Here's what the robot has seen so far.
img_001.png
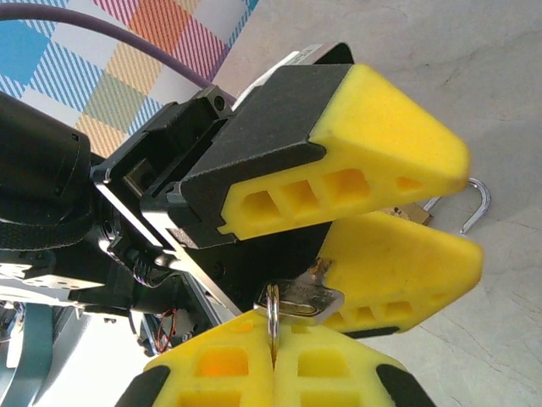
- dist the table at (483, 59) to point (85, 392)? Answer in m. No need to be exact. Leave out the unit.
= 0.76
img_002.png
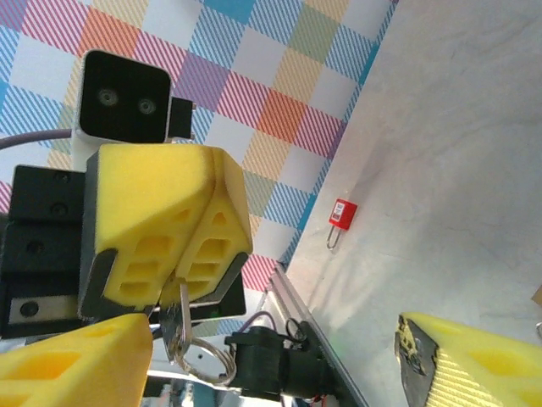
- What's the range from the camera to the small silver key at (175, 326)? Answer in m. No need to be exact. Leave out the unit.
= 0.11
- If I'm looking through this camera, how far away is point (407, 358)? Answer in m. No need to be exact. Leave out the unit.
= 0.09
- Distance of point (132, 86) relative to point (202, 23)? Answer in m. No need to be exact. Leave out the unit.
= 0.53
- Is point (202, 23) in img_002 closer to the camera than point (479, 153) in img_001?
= no
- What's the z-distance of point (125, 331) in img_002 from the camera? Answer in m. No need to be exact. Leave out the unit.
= 0.08
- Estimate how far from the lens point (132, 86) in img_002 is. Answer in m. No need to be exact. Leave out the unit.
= 0.17
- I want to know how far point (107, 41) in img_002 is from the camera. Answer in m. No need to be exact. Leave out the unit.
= 0.59
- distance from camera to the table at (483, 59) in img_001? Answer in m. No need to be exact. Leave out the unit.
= 0.29
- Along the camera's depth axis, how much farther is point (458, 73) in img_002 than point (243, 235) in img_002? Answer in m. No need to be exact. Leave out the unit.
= 0.32
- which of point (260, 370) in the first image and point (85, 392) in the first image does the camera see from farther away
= point (85, 392) in the first image
